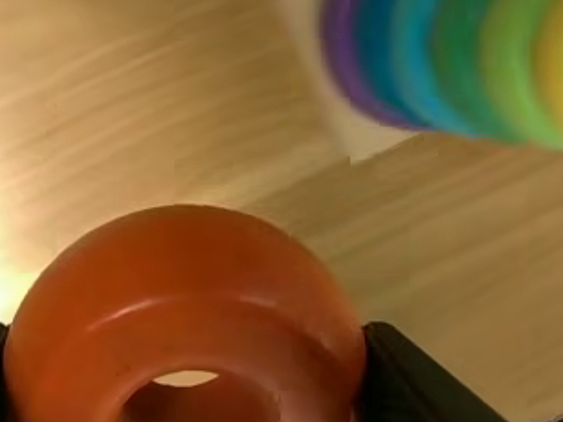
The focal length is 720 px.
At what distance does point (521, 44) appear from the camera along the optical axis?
0.591 feet

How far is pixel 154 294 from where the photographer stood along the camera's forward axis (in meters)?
0.075

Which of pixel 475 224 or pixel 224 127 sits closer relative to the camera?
pixel 224 127

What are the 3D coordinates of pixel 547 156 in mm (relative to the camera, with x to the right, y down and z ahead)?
(118, -25, 341)

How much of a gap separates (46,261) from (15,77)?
75mm

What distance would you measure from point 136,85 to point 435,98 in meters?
0.116

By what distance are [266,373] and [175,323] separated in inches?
0.48

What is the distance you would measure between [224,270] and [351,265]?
252 millimetres

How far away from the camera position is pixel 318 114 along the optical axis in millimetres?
299

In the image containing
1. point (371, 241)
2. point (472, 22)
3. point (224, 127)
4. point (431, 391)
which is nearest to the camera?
point (431, 391)

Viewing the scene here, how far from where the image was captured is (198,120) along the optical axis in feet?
0.928

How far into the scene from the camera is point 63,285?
79 mm

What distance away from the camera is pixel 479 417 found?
0.071 metres

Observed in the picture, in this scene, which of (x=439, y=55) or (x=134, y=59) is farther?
(x=134, y=59)

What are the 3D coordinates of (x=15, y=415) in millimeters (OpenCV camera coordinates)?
(-30, 23, 80)

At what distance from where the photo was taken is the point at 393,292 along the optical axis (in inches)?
13.32

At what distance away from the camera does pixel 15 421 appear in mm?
81
